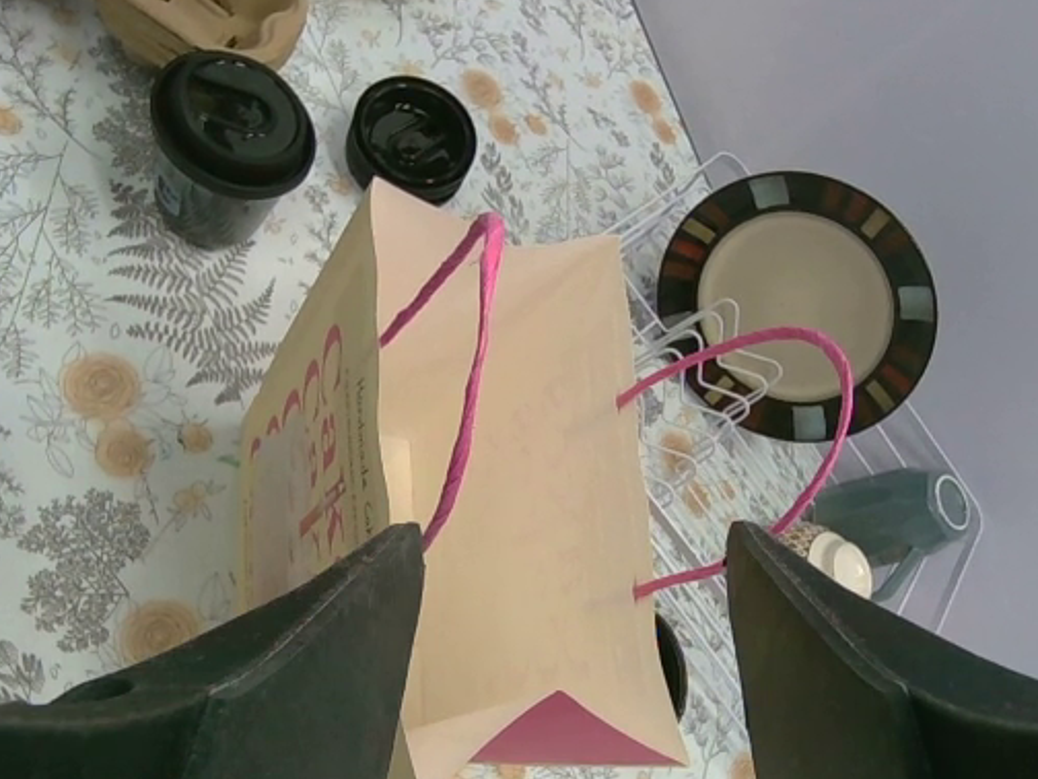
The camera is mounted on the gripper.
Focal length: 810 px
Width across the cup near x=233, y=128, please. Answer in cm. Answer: about 8.3 cm
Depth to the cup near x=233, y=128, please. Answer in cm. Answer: about 44.1 cm
